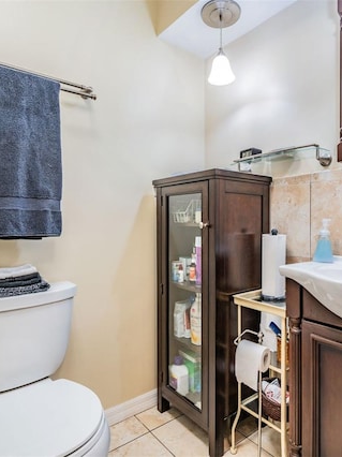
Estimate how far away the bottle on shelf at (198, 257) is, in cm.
159.4
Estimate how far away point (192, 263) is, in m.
1.665
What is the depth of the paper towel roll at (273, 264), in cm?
143.0
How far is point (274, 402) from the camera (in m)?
1.363
